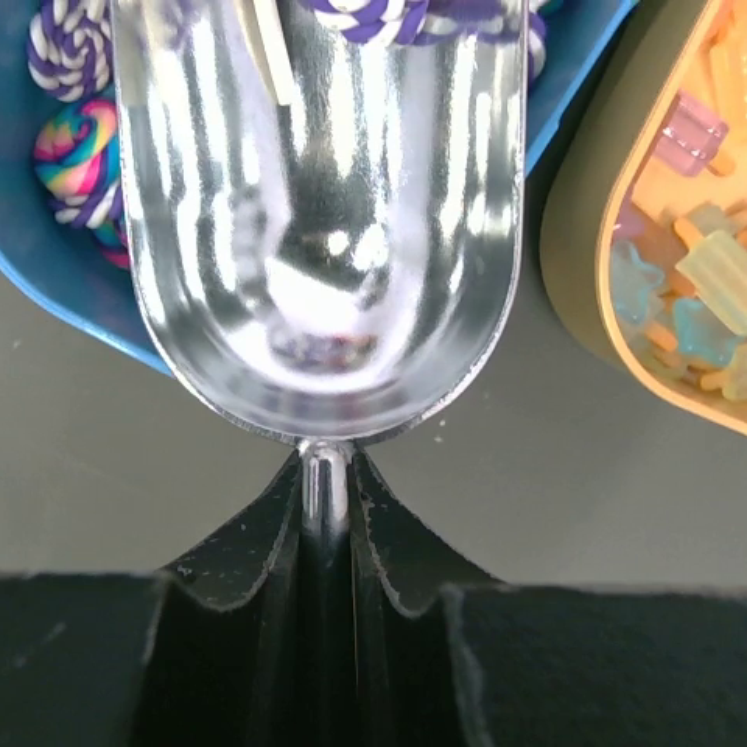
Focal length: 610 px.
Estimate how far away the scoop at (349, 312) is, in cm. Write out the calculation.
True size ≈ 6.0 cm
Edge pixels: (142, 312), (508, 312)
Size in pixels = 508 - 142 = 366 px
Distance = focal length · true size / size in pixels = 610 · 6.0 / 366 = 10.0 cm
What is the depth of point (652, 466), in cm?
18.8
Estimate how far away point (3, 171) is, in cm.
12.3
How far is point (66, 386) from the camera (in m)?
0.17
